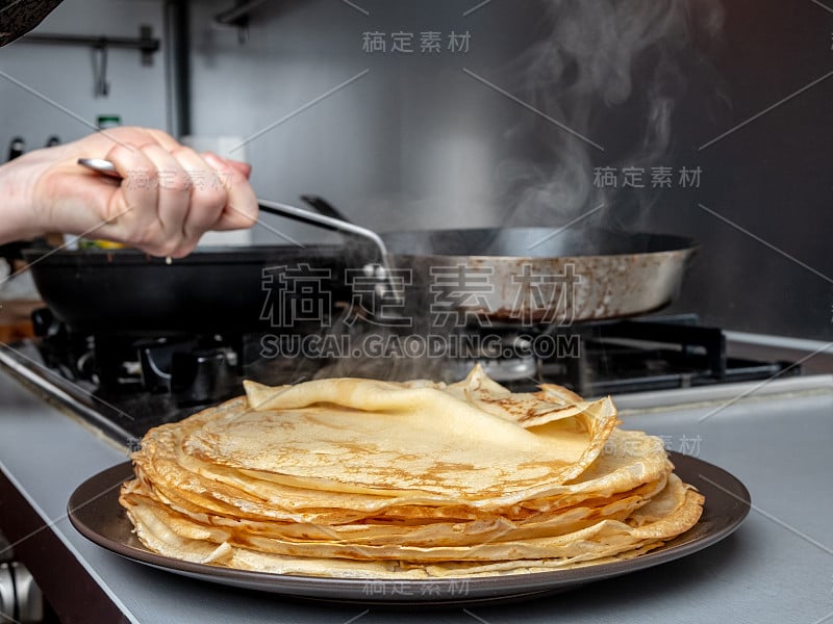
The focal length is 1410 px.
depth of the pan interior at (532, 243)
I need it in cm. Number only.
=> 100.0
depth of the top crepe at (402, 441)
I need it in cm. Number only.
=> 61.6
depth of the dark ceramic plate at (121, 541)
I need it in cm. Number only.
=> 57.7
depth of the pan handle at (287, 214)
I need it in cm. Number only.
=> 81.6
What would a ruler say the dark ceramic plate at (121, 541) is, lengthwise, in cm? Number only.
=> 25.7
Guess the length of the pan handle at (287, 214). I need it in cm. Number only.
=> 18.3
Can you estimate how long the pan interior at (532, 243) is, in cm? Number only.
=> 21.7
